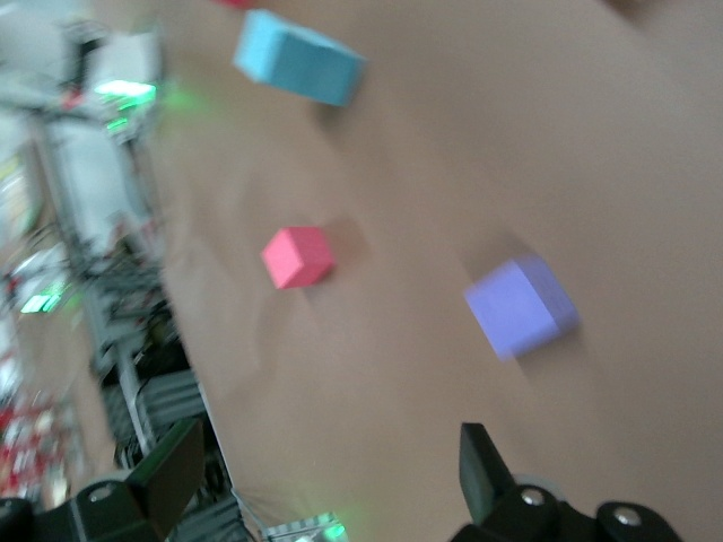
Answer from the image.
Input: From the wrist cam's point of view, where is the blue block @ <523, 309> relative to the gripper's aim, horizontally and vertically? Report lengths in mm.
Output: Right 145 millimetres and up 6 millimetres.
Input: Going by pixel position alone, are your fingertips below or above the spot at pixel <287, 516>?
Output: Above.
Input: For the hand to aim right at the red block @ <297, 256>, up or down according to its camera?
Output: Up.
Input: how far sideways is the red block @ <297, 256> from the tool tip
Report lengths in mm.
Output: Left 68 millimetres.
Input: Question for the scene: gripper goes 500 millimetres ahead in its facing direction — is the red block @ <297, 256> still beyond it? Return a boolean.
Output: False
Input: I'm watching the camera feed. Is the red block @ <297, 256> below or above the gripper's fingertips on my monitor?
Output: Above.
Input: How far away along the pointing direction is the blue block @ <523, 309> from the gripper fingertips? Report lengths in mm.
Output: About 199 millimetres.
